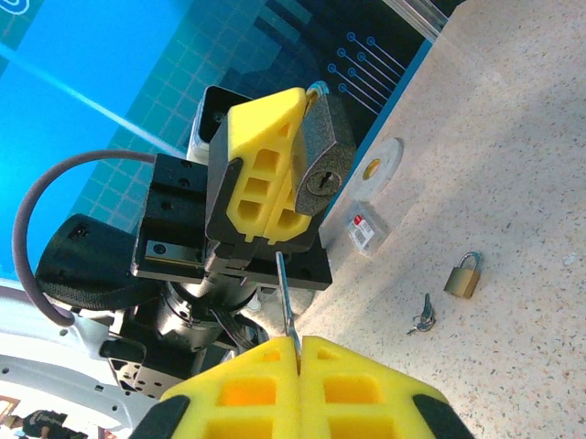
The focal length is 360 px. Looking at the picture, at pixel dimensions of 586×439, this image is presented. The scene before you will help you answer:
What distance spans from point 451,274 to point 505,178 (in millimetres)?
109

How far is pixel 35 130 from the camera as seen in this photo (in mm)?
611

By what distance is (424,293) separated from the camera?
353 millimetres

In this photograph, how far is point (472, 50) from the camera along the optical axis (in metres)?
0.528

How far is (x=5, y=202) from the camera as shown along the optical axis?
0.620m

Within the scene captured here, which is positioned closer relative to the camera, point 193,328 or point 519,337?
point 193,328

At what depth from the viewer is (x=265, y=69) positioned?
688mm

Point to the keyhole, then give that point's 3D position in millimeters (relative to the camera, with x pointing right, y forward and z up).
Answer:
(320,181), at (8, 115, 13)

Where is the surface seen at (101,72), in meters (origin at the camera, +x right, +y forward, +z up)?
(-0.338, 0.621, 0.264)

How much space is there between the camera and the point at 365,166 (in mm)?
621

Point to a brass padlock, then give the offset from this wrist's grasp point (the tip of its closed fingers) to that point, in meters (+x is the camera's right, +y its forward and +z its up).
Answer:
(464, 275), offset (0.146, 0.215, -0.011)

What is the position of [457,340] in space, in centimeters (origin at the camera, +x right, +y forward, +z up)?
(13.4, 29.2, -9.6)

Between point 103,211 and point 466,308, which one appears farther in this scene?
point 103,211

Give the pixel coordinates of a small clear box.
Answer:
(366, 230)

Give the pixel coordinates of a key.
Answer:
(285, 296)

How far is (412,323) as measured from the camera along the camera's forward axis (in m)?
0.346

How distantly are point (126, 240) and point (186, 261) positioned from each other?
90 millimetres

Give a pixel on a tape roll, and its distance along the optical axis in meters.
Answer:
(384, 165), 0.562 meters

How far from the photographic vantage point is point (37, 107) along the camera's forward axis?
0.606 metres

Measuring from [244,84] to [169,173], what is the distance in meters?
0.549

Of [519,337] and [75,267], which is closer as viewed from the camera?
[75,267]

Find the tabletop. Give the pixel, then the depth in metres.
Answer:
(513, 137), 0.358 metres

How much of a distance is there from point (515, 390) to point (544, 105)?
0.269 m
